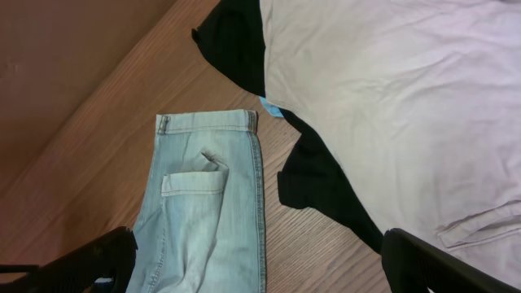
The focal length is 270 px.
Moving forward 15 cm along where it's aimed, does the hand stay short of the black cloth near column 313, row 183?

yes

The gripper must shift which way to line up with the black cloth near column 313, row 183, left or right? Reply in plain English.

From the hand's current position, the black cloth near column 313, row 183 is to the right.

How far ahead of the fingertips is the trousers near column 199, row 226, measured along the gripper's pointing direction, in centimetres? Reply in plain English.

Along where the gripper points, the separation between its tips and the trousers is 26.4 cm.

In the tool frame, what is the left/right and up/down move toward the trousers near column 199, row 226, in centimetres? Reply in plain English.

The sideways and vertical offset from the gripper's axis to the trousers near column 199, row 226 is 9.7 cm to the left and 22.7 cm down.

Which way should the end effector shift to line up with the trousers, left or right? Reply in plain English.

The trousers lie to the gripper's left.

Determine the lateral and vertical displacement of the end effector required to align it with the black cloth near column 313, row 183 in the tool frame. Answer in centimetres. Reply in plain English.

In the end effector's frame, pointing the fingers straight at the black cloth near column 313, row 183 calls for a shift of 7.1 cm to the right and 11.7 cm down.

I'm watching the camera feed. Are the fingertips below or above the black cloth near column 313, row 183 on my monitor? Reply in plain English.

The fingertips appear below the black cloth near column 313, row 183 in the photo.

